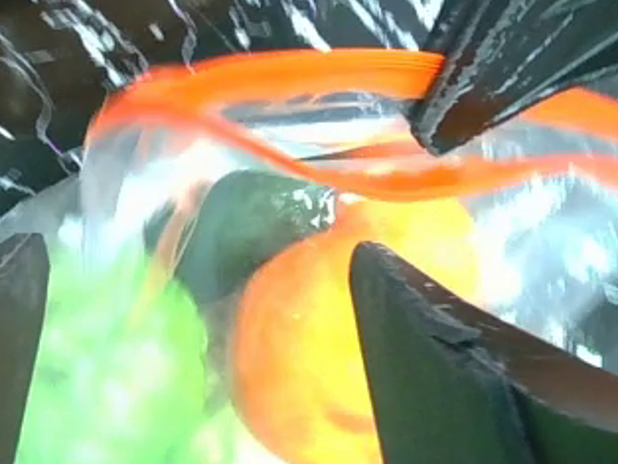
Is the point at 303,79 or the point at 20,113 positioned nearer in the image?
the point at 303,79

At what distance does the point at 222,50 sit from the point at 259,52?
0.85 inches

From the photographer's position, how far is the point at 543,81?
0.166 m

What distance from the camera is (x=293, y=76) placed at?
15.5 cm

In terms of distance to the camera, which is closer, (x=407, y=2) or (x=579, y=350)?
(x=579, y=350)

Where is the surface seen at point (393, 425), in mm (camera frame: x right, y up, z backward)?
(12, -28, -119)

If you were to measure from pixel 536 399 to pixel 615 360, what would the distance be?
37.3 cm

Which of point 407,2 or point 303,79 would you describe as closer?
point 303,79

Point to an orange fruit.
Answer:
(334, 322)

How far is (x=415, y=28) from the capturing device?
458 millimetres

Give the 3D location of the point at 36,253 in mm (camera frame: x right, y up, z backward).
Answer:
(-50, -4, -138)

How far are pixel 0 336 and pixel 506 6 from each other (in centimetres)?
10.6

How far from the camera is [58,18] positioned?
1.341 feet

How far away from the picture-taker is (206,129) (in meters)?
0.158

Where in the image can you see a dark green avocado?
(245, 233)

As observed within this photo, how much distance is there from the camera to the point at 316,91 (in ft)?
0.520

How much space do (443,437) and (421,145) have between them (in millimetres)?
88

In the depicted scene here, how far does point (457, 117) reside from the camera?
0.535ft

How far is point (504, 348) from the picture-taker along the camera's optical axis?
102 mm
